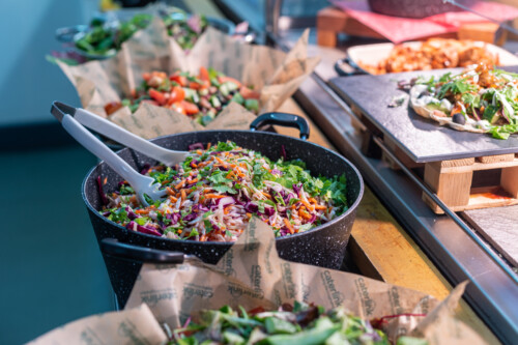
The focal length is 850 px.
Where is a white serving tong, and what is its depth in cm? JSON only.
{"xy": [110, 156], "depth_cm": 96.3}
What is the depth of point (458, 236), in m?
0.898
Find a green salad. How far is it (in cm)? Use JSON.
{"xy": [283, 327], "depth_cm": 69.7}
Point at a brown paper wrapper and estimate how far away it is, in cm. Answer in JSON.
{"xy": [267, 289], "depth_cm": 77.2}
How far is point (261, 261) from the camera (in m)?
0.764
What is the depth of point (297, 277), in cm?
76.8
